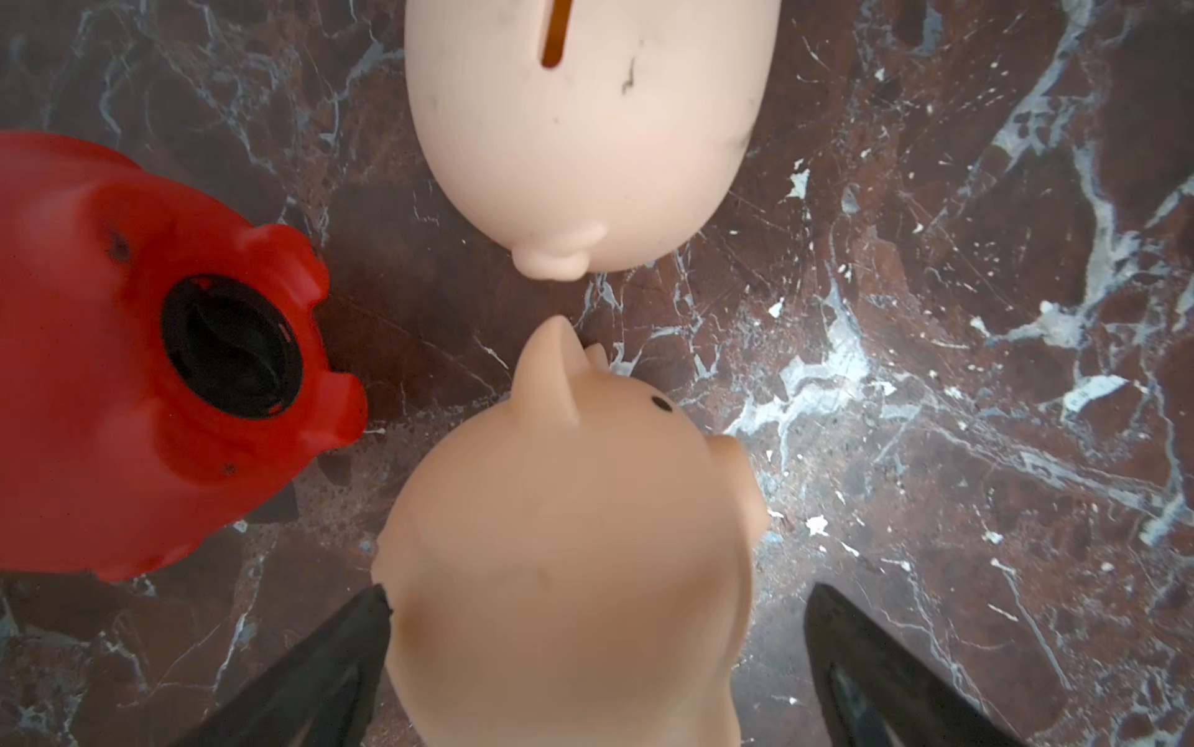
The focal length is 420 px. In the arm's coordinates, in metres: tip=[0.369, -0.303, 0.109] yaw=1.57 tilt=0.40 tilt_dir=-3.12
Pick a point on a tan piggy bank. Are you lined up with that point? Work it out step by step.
Tan piggy bank: at (567, 549)
Where the gripper would land: (594, 608)
Gap right in the image ≈ -0.006 m
Gap up in the image ≈ 0.012 m
Image right, in the arm's axes = (cos(yaw), sin(yaw)) = (cos(1.57), sin(1.57)) = (0.001, 1.000)
Image up, in the arm's axes = (-sin(yaw), cos(yaw)) = (-1.000, 0.001)
Move = gap right × image right + gap up × image up = -0.006 × (0.001, 1.000) + 0.012 × (-1.000, 0.001) = (-0.012, -0.006) m
Target = tip + move = (0.369, -0.303) + (-0.012, -0.006) = (0.357, -0.309) m
Distance to move = √((-0.012)² + (-0.006)²) = 0.013 m
Lined up (within 0.02 m)? 0.013 < 0.02, so yes
